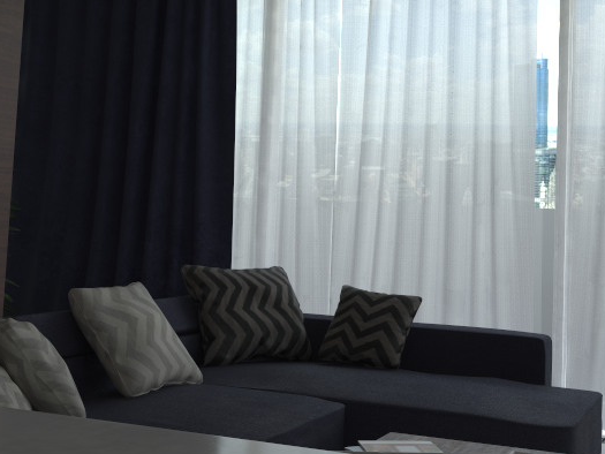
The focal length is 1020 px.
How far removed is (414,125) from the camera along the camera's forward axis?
5.44 metres

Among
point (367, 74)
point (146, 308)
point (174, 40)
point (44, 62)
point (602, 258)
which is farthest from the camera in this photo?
point (44, 62)

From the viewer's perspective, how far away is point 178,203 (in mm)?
5932

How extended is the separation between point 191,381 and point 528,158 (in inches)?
84.9

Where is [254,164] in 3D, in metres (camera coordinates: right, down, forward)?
(-0.28, -0.36, 5.87)

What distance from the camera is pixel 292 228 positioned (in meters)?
5.76

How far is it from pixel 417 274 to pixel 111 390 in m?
2.01

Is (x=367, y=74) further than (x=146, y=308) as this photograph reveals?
Yes

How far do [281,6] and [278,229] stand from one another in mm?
1287

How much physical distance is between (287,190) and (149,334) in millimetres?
2010

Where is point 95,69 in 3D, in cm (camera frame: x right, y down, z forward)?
(-126, -96, 619)

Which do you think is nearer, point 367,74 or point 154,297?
point 367,74

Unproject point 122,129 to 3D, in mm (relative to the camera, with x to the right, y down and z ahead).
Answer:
(-1082, -589, 6151)

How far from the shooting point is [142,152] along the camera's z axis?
6.05 metres

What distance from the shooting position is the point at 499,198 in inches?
206

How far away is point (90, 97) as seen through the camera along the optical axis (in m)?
6.18

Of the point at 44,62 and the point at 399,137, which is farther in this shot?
the point at 44,62

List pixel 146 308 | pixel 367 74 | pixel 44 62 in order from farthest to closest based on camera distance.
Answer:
1. pixel 44 62
2. pixel 367 74
3. pixel 146 308

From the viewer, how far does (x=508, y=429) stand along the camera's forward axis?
373cm

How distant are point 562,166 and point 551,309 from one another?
74 cm

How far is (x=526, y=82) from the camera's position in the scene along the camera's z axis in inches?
204

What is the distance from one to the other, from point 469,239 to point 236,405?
2.04 metres

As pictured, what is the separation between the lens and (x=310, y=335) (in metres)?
4.97
